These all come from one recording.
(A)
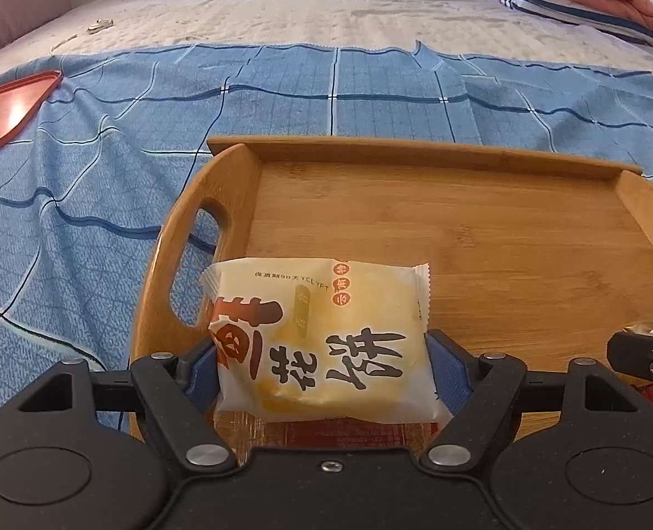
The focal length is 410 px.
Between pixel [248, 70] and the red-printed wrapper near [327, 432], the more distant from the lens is pixel [248, 70].
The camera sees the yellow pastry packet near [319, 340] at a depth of 142 millimeters.
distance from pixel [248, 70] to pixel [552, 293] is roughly 382 millimeters
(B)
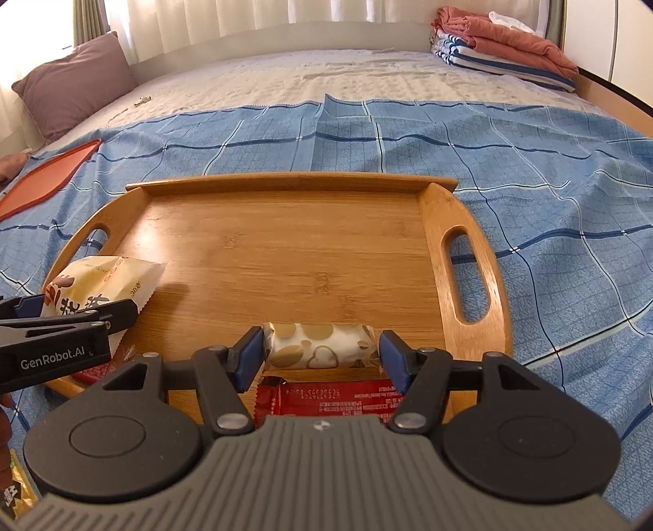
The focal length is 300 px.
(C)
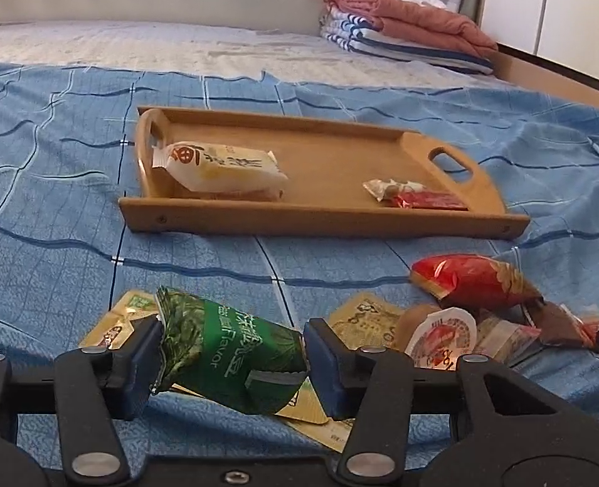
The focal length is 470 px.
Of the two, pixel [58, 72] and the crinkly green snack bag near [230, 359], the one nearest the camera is the crinkly green snack bag near [230, 359].
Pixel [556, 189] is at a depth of 576 millimeters.
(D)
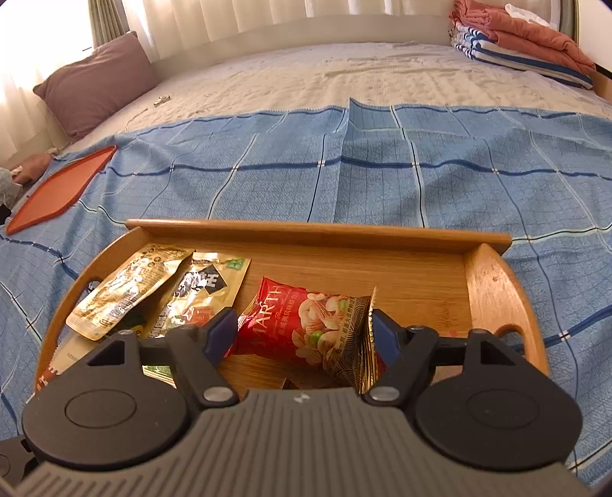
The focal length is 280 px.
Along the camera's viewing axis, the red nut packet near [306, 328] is 129 millimeters out.
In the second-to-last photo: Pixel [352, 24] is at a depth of 1422 millimeters.
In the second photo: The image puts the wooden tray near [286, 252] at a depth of 236 millimeters.
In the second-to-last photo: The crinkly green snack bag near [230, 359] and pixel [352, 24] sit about 1504 millimeters from each other.
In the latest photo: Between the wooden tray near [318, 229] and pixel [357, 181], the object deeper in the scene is pixel [357, 181].
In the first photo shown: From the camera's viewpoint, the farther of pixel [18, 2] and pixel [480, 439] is pixel [18, 2].
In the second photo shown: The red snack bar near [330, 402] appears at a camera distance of 139 millimeters.
